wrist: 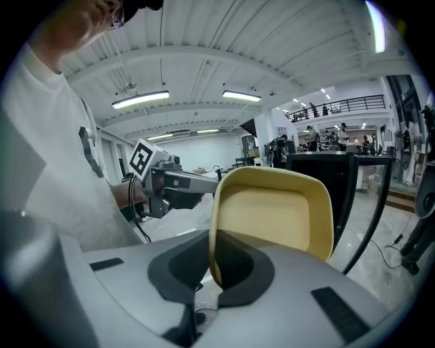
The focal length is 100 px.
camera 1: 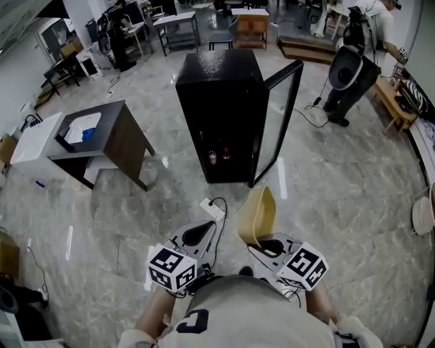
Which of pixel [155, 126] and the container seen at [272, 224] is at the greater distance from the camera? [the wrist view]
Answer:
pixel [155, 126]
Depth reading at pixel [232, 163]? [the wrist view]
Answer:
5.1 m
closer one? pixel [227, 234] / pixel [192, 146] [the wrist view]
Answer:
pixel [227, 234]
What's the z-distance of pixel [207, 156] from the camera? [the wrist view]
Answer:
4.9 m
